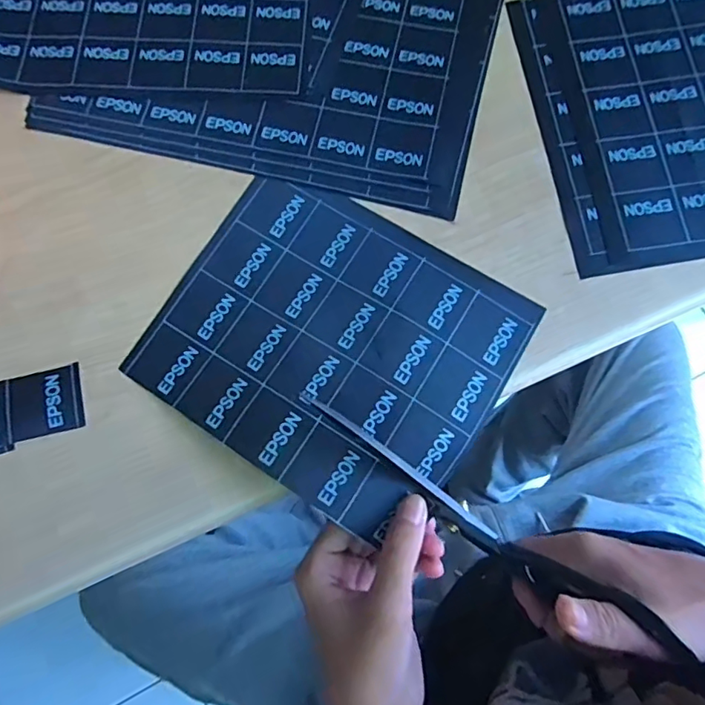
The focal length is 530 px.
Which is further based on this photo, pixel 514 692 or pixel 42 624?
pixel 42 624

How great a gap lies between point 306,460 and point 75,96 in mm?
301

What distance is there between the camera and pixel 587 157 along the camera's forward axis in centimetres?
34.1

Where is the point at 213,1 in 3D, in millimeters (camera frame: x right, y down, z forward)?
(-103, -259, 372)

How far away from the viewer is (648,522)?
1.601ft

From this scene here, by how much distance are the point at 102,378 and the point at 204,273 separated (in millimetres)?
89

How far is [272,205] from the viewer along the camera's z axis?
0.347 m

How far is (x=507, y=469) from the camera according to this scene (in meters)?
0.805

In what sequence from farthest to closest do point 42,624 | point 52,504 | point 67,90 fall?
1. point 42,624
2. point 67,90
3. point 52,504

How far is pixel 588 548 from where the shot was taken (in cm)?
30.3

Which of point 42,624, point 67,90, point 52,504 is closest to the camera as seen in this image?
point 52,504

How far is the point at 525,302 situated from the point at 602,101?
15.6cm

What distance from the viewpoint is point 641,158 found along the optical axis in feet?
1.110

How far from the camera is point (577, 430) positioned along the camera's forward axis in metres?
0.617

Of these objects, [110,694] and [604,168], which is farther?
[110,694]

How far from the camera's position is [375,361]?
0.317m

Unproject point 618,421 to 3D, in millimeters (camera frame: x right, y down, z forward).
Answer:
(295, 75, 581)

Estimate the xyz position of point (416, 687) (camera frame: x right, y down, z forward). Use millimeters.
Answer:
(35, 177, 295)

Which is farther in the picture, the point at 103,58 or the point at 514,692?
the point at 103,58

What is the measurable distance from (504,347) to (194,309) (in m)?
0.196

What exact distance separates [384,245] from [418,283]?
0.034 metres

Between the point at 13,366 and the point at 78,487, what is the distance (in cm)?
8.7

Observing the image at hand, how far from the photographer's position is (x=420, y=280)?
0.329 m
